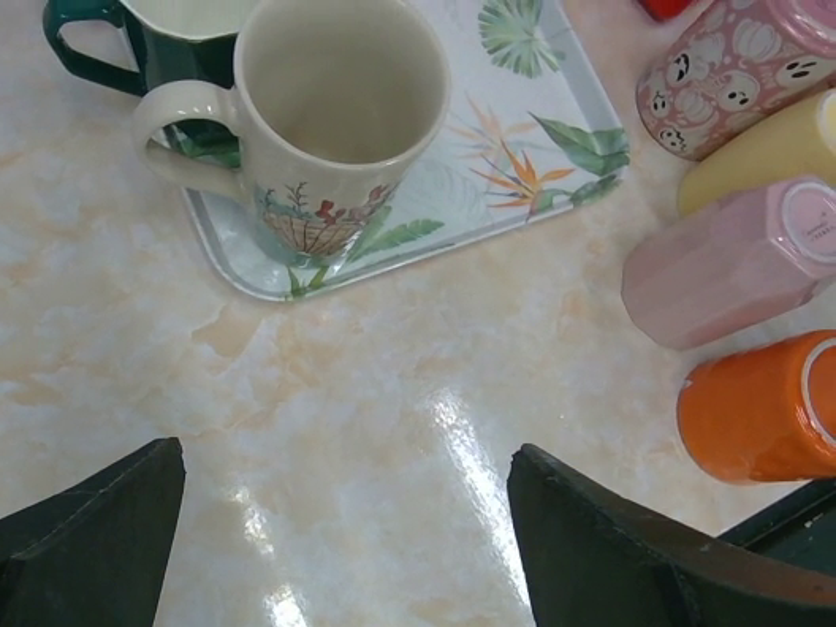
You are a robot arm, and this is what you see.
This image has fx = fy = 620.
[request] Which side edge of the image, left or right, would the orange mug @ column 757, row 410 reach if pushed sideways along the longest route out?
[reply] left
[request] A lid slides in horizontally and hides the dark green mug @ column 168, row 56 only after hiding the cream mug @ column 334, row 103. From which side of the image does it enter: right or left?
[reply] right
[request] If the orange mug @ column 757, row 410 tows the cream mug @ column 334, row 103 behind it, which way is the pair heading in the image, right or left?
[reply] right
